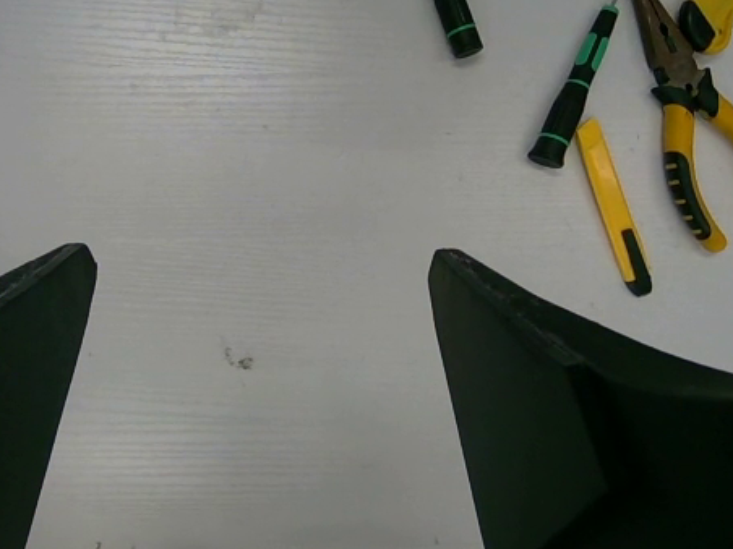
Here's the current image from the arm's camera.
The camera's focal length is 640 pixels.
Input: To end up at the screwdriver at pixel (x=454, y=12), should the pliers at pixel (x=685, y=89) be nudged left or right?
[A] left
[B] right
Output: [A]
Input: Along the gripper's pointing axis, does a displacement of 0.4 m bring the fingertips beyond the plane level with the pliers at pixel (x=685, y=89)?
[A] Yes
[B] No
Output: [A]
